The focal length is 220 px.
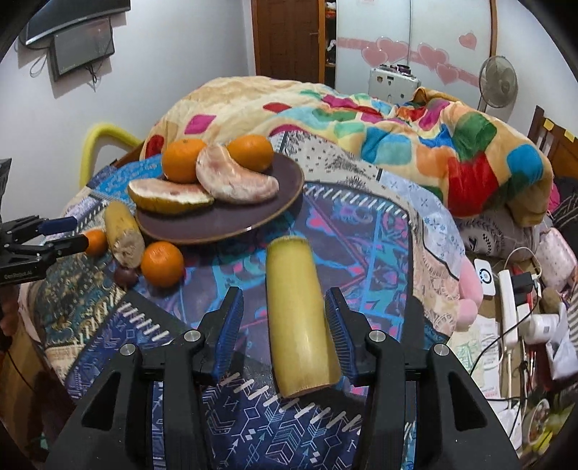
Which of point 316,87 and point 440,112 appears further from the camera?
point 316,87

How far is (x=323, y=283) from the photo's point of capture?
0.168 meters

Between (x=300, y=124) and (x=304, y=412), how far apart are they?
0.478 m

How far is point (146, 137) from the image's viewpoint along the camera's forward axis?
123.9cm

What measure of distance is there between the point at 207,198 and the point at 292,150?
0.744 feet

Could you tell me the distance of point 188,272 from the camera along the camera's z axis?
0.583 feet

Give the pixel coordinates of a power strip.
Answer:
[508, 307]

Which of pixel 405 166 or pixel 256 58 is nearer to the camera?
pixel 405 166

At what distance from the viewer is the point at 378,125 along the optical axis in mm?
475

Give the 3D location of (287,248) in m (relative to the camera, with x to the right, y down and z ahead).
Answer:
(0.003, 0.006, 0.157)

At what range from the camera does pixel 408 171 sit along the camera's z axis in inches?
15.57

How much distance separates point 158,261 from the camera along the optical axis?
0.494 ft

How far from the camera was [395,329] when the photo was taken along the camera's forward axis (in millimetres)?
135

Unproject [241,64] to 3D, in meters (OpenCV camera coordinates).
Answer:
(-0.480, -2.055, 2.002)

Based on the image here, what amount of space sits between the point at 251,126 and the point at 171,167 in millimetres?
344

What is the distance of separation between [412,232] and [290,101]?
0.627 m

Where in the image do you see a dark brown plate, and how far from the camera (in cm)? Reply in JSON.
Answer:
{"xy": [231, 221], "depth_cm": 21.0}

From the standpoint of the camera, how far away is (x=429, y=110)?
0.585 meters

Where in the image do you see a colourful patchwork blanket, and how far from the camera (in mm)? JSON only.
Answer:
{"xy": [397, 127], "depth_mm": 481}

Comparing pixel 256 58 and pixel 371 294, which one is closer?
pixel 371 294
